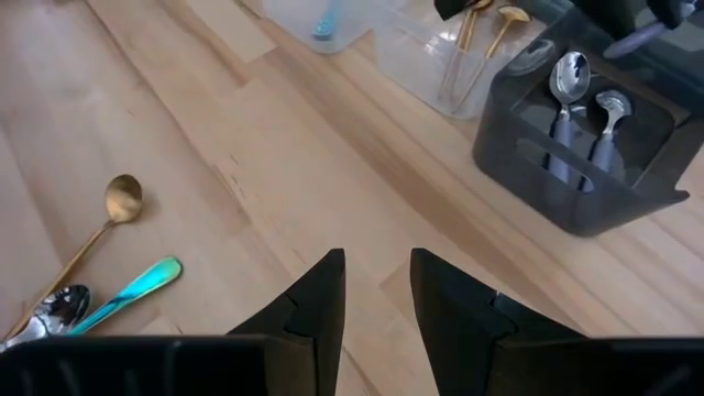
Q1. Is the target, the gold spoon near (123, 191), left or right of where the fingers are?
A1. Left.

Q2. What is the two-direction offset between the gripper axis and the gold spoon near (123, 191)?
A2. Left: 19.7cm, down: 4.0cm.

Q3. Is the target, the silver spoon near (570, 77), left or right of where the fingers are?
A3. Right.

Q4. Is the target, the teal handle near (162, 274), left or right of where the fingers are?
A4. Left.

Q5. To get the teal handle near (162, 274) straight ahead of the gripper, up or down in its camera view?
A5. Down.

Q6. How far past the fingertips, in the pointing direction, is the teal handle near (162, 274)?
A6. Roughly 13.5cm.

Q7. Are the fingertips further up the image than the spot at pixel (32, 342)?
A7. Yes.

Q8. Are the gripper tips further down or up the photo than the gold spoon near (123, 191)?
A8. Down.

